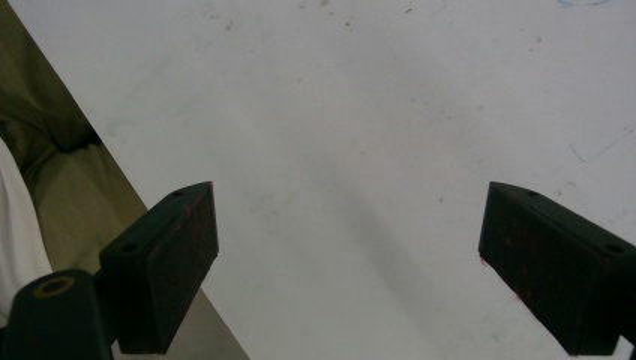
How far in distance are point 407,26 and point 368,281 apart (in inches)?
7.62

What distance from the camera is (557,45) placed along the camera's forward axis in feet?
0.77

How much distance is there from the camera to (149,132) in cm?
26.0

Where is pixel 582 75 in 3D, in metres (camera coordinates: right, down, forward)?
(0.192, -0.075, 0.234)

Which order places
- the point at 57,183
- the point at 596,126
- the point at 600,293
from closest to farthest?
1. the point at 600,293
2. the point at 596,126
3. the point at 57,183

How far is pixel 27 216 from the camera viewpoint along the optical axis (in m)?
0.35

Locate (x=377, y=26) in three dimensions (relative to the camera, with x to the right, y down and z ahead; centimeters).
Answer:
(4.5, -11.6, 24.6)

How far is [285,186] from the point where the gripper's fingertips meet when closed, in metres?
0.14

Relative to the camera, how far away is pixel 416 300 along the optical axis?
0.24 m

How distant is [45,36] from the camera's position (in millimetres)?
272

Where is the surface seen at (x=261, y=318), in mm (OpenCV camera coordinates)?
(-43, 107, 249)

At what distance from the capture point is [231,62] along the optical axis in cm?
25.6

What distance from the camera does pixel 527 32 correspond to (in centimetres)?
23.8

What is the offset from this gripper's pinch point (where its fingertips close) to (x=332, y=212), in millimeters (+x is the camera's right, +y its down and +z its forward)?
(2, 18, 135)

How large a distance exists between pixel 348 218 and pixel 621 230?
0.19 meters

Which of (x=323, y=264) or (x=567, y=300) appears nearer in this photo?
(x=567, y=300)

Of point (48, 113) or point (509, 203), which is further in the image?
point (48, 113)

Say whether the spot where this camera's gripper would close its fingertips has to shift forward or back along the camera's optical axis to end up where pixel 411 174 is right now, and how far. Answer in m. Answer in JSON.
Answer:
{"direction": "forward", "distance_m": 0.131}

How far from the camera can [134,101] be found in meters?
0.26

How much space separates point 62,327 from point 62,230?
39.6 cm

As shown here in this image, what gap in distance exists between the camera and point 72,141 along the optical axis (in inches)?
17.54

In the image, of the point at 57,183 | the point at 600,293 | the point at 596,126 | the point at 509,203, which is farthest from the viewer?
the point at 57,183

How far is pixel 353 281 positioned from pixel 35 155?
16.66 inches

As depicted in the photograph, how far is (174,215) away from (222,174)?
186 mm

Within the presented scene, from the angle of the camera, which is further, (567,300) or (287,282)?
(287,282)

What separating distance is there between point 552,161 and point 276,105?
0.21 m

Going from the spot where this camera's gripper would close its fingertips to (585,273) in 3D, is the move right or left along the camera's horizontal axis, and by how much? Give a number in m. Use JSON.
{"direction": "right", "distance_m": 0.047}
